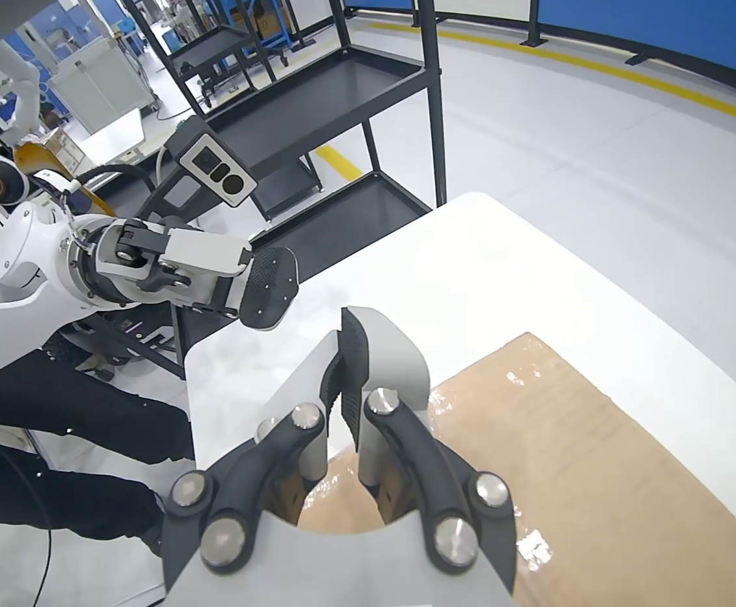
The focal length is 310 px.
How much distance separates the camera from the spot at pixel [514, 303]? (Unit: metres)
0.431 metres
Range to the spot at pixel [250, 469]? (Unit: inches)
2.9 inches
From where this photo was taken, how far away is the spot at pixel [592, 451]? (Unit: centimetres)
17.6 centimetres
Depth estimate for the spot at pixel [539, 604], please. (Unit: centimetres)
13.1 centimetres
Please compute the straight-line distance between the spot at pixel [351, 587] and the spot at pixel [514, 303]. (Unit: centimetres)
42.9 centimetres
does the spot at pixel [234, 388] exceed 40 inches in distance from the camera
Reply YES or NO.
NO
